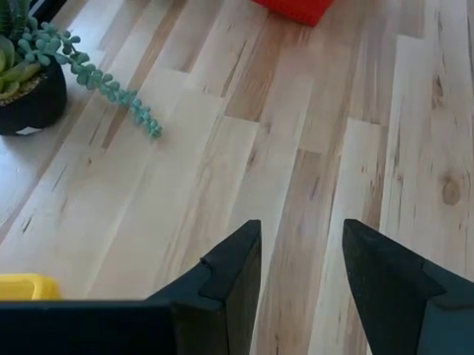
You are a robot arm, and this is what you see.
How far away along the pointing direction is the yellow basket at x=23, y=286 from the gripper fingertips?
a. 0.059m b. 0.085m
a
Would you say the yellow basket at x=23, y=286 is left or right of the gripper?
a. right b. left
b
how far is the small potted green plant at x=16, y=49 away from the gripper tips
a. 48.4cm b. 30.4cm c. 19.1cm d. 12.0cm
b
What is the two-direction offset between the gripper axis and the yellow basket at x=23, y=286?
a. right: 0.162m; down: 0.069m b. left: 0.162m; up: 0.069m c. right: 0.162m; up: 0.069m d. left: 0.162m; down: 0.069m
d
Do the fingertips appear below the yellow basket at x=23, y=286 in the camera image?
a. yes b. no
b
